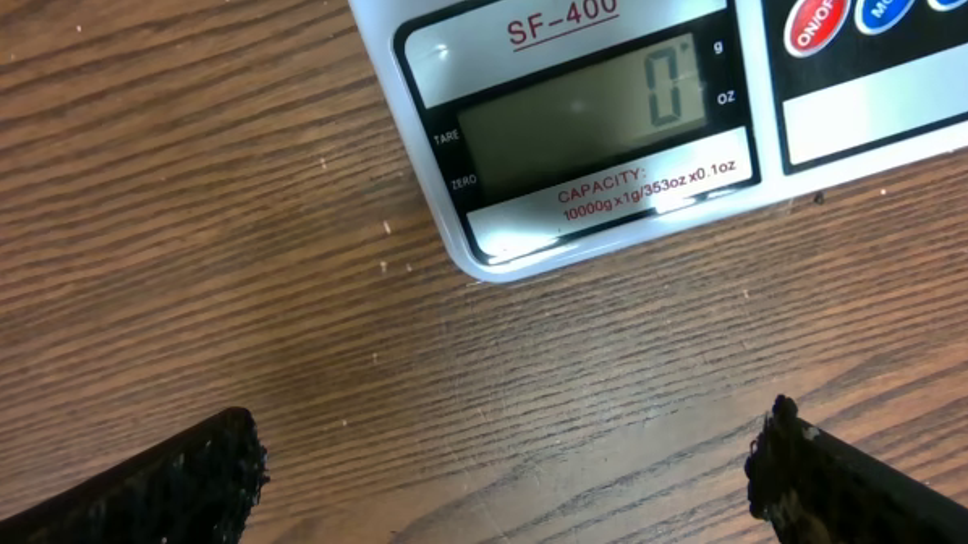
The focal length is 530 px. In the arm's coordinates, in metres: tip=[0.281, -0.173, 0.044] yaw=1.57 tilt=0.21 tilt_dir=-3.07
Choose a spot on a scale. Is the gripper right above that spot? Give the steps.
Scale: pixel (633, 97)
Spot straight below the gripper: (518, 327)
Gap right in the picture ≈ 0.025 m
Gap up in the picture ≈ 0.061 m
Picture right, in the arm's axes = (cos(yaw), sin(yaw)) = (cos(1.57), sin(1.57)) = (0.001, 1.000)
Picture up, in the arm's axes = (-sin(yaw), cos(yaw)) = (-1.000, 0.001)
Move = gap right × picture right + gap up × picture up = 0.025 × (0.001, 1.000) + 0.061 × (-1.000, 0.001) = (-0.061, 0.025) m
Goal = tip + move = (0.281, -0.173) + (-0.061, 0.025) = (0.220, -0.148) m
Length of the move = √((-0.061)² + 0.025²) = 0.066 m
Lined up (within 0.02 m)? 0.066 ≥ 0.02, so no
